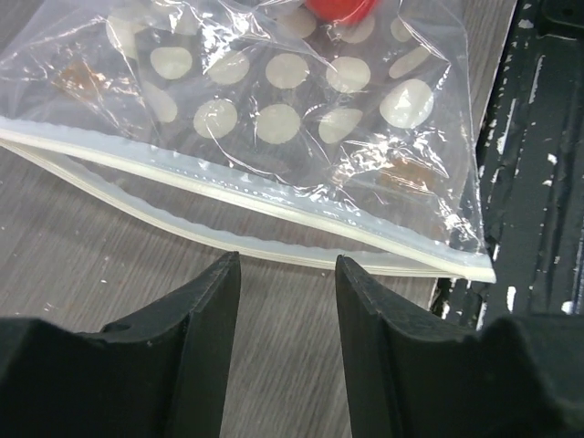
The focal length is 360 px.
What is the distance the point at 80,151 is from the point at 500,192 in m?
0.212

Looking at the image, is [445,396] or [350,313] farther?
[350,313]

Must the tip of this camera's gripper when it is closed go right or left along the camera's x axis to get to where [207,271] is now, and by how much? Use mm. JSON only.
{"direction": "left", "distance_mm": 26}

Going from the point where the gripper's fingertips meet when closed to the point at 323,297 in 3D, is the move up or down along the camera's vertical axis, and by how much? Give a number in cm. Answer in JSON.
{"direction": "down", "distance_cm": 2.4}

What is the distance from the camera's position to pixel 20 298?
0.203 metres

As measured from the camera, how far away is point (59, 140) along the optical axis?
14.2 centimetres

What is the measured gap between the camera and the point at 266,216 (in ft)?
0.682

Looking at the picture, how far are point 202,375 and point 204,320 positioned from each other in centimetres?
1.3

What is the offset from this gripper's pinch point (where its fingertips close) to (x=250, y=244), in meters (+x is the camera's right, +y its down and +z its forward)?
(-0.020, -0.005, 0.038)

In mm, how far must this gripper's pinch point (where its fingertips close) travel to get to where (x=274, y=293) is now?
50

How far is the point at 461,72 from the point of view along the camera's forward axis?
0.231m

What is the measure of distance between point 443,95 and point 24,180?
275 millimetres

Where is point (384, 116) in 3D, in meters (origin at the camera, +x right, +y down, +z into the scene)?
(0.058, -0.065, 0.224)

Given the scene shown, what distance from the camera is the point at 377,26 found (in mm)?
248

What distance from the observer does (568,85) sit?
0.724 feet

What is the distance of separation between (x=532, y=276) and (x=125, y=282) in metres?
0.221

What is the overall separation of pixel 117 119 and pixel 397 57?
0.630 feet

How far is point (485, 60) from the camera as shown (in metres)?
0.233

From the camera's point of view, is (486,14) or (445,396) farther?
(486,14)

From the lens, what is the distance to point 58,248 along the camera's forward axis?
0.693 feet

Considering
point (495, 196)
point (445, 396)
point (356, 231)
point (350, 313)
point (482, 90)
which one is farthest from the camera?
point (482, 90)

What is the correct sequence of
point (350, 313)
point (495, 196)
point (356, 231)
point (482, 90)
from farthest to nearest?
point (482, 90)
point (495, 196)
point (356, 231)
point (350, 313)

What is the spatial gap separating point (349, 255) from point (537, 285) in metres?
0.098

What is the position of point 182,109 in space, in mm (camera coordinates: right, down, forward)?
(-73, -74, 237)

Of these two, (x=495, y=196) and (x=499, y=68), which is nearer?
(x=495, y=196)

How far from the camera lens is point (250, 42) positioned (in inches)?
9.87

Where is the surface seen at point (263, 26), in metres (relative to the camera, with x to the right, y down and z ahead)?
(-0.021, -0.139, 0.255)
